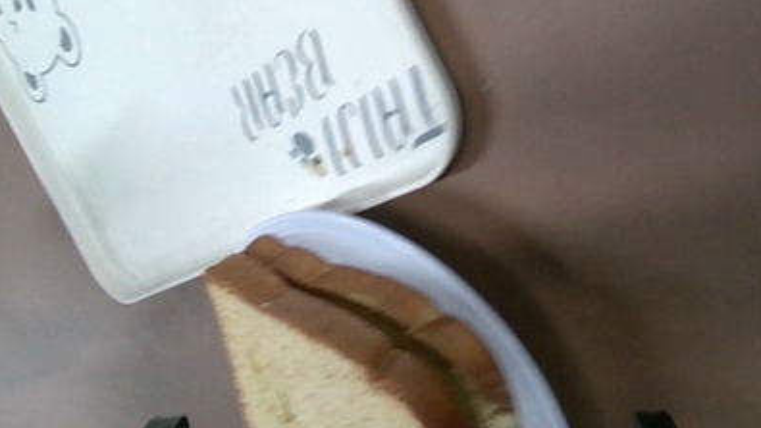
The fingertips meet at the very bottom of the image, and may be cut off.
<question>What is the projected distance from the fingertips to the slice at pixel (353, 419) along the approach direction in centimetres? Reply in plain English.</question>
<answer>To be level with the slice at pixel (353, 419), the gripper must still advance 13.5 cm.</answer>
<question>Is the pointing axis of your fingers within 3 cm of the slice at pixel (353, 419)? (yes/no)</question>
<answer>No.</answer>
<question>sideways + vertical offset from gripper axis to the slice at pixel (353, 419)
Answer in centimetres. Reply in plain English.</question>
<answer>Aligning the claw with the slice at pixel (353, 419) in the end effector's frame takes 3.3 cm to the left and 6.5 cm down.</answer>
